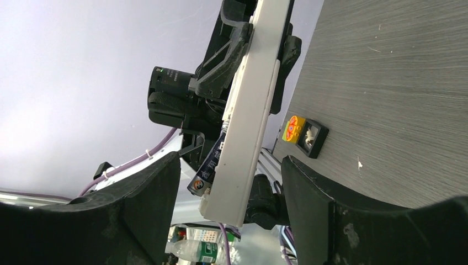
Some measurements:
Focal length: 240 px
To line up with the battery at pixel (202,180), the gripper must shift left.
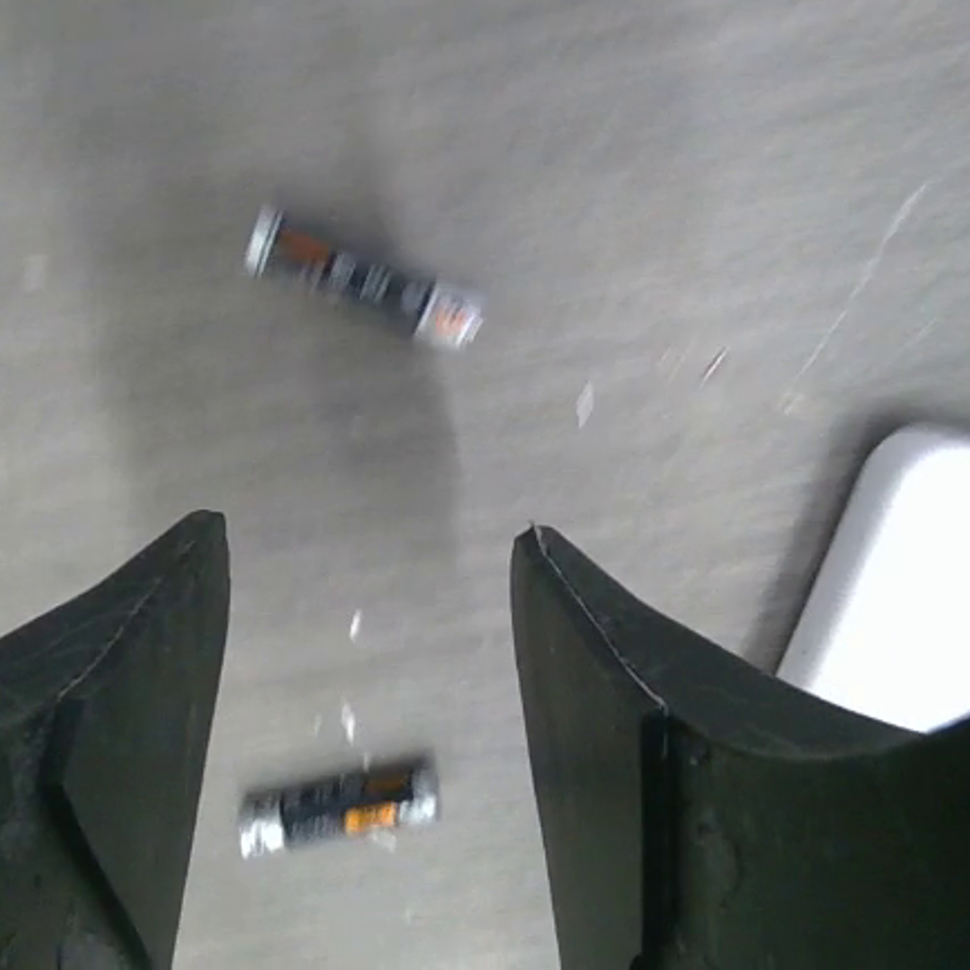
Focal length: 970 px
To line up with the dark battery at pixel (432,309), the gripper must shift right.
